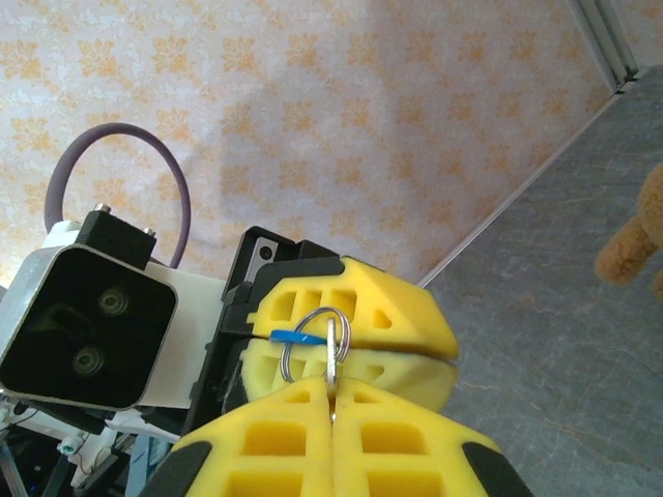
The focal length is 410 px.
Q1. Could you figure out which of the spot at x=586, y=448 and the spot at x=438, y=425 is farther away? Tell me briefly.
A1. It would be the spot at x=586, y=448.

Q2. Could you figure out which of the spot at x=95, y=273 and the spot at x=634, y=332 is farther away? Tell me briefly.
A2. It would be the spot at x=634, y=332.

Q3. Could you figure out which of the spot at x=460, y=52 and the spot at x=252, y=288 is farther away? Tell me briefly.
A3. It would be the spot at x=460, y=52.

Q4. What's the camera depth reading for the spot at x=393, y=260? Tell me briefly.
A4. The camera is 77.3 cm from the spot at x=393, y=260.

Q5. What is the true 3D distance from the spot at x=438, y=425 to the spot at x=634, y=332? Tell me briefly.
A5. Roughly 46.4 cm in a straight line.

